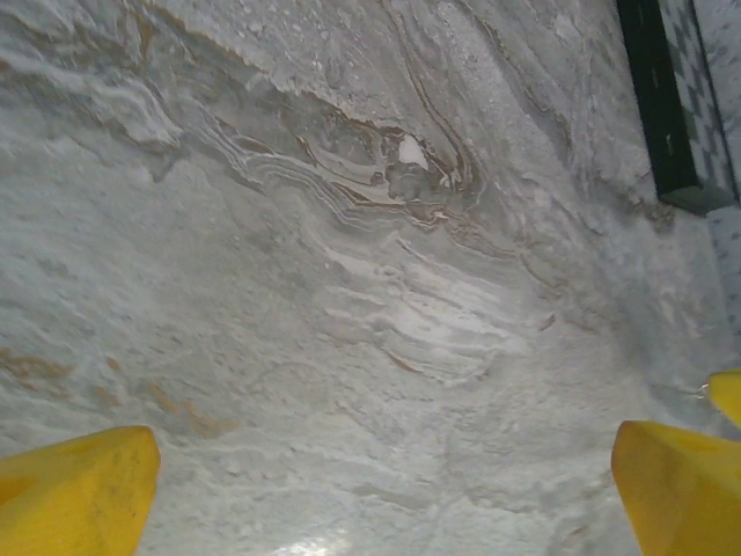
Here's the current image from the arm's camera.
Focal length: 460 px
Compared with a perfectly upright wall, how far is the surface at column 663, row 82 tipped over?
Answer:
0 degrees
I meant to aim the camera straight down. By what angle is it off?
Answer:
41 degrees
